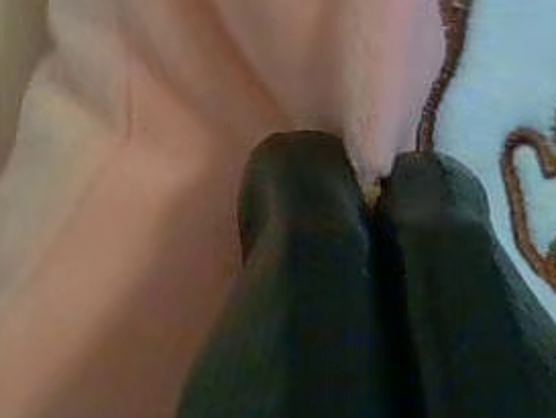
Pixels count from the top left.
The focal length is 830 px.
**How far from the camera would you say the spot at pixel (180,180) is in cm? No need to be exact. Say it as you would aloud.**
Eleven centimetres.

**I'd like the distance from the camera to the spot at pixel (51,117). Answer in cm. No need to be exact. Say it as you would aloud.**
Eleven centimetres.

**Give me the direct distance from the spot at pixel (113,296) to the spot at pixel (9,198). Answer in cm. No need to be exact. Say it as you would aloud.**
Two centimetres.

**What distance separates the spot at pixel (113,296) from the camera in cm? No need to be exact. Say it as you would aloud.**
Ten centimetres.

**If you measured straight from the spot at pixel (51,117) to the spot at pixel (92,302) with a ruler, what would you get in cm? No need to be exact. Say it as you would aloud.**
Three centimetres.

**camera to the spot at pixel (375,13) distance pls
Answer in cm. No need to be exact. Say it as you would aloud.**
Ten centimetres.

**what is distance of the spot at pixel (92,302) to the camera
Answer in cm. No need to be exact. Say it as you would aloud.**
Ten centimetres.

